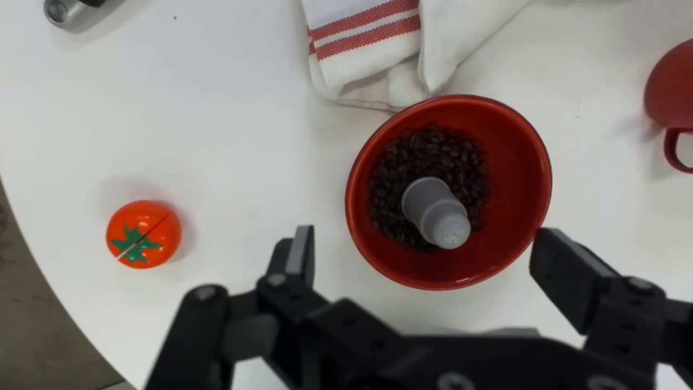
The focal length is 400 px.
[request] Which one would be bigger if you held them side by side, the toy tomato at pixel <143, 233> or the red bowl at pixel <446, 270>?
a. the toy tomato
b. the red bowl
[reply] b
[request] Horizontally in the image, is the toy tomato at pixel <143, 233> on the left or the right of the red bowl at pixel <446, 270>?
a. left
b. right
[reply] a
